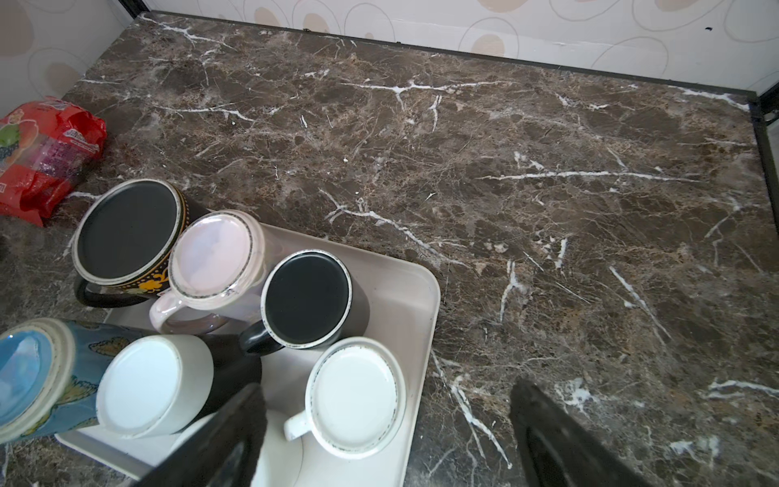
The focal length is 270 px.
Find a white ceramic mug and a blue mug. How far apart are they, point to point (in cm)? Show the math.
White ceramic mug: pixel (355, 388), depth ≈ 21.6 cm
Blue mug: pixel (66, 340), depth ≈ 21.9 cm
Difference across the image ≈ 23.6 cm
Depth difference = 21.9 - 21.6 = 0.3 cm
Total distance = √(difference across the image² + depth difference²) = √(23.6² + 0.3²) = 23.6 cm
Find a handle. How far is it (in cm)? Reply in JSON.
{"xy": [93, 300], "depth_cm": 29.2}
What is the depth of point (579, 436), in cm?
6.7
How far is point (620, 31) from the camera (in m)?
0.408
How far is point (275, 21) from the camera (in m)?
0.557
